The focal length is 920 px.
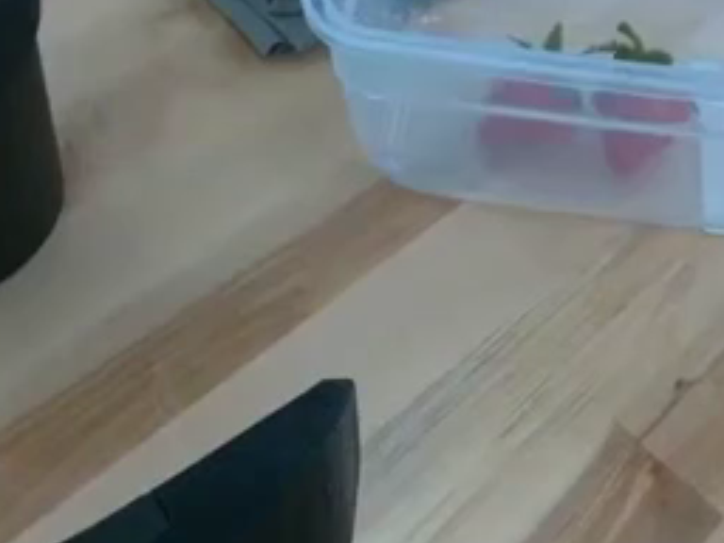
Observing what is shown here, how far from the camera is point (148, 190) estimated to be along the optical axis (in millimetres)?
327

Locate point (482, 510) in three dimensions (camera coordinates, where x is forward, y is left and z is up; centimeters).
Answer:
(25.8, -3.4, -6.7)

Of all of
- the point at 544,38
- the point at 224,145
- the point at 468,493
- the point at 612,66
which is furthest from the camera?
the point at 544,38

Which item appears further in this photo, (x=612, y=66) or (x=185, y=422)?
(x=185, y=422)

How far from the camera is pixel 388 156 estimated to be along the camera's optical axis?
0.987 feet

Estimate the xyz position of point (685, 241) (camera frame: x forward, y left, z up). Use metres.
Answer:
(0.303, -0.111, 0.010)

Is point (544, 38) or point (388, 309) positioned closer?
point (388, 309)

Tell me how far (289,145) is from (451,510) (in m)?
0.15

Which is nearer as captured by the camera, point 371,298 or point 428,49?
point 428,49

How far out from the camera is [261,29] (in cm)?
35.9

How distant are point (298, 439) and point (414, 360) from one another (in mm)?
199

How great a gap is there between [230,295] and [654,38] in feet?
0.65

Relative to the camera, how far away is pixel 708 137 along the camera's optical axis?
0.25 metres

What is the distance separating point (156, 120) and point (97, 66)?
0.125 ft

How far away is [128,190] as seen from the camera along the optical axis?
32.8 centimetres

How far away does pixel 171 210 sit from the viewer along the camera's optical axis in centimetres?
32.2

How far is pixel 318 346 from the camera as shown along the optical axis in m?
0.29

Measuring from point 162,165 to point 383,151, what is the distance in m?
0.09

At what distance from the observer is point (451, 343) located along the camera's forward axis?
28.8 centimetres

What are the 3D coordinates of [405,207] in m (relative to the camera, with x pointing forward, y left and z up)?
(0.317, -0.016, 0.022)

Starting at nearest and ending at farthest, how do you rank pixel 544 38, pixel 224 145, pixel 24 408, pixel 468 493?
pixel 468 493
pixel 24 408
pixel 224 145
pixel 544 38

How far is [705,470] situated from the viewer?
0.851 ft

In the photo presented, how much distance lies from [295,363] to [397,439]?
0.04m
